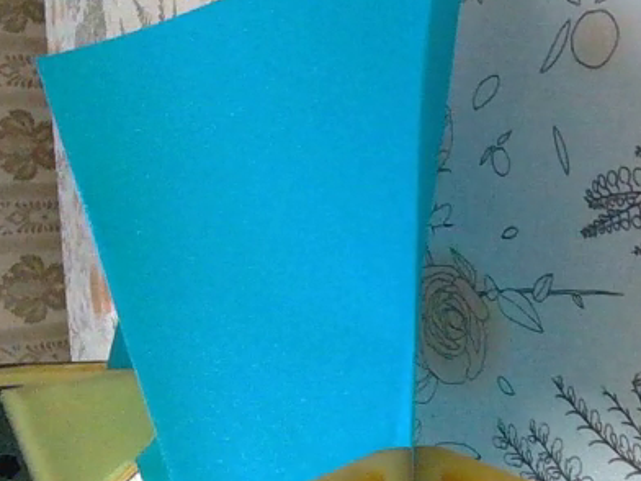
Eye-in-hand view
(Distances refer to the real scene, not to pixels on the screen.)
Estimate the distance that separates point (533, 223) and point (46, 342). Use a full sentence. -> In the real scene, point (533, 223) and point (46, 342) are separated by 65.3 cm, point to point.
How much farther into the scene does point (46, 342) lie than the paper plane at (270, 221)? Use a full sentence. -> Point (46, 342) is farther from the camera than the paper plane at (270, 221) by 55.3 cm.
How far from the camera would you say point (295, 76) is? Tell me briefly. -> The photo places point (295, 76) at a depth of 11.3 cm.
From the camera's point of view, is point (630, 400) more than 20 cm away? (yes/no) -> no
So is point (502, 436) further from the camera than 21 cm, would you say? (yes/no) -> no
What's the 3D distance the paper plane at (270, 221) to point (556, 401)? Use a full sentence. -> The real-world distance between the paper plane at (270, 221) and point (556, 401) is approximately 6.2 cm.
